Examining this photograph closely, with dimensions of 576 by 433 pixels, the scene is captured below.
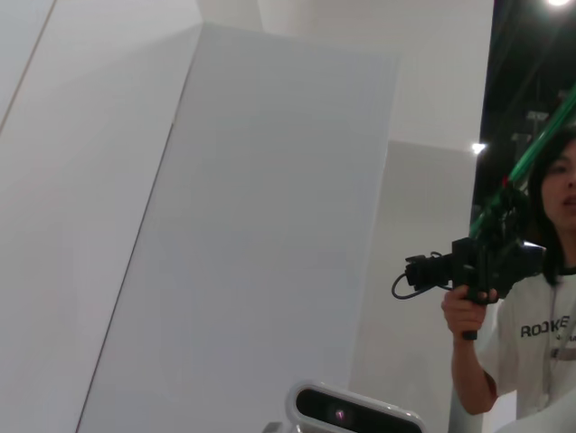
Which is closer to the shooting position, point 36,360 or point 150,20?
point 36,360

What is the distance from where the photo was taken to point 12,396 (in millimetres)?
665

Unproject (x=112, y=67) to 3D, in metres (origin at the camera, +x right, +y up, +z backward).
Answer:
(-0.247, 0.210, -0.780)

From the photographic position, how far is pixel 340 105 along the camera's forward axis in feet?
3.380

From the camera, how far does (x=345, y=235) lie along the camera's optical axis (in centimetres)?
93.9

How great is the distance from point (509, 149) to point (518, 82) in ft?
2.593

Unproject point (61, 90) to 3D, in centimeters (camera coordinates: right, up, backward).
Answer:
(-27.4, 15.2, -66.8)

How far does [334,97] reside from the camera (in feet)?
3.401

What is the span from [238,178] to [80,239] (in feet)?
1.011

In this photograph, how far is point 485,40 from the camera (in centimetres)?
232.0

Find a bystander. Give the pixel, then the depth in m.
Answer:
[533, 307], 1.143 m

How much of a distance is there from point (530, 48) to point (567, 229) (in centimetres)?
324.1

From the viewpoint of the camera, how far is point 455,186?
6.773ft

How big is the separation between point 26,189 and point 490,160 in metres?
4.833

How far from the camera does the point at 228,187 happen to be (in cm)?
97.5

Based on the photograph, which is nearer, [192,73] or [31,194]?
[31,194]

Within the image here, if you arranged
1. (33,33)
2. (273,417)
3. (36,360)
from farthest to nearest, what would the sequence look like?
1. (273,417)
2. (36,360)
3. (33,33)

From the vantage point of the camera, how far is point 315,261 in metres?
0.924
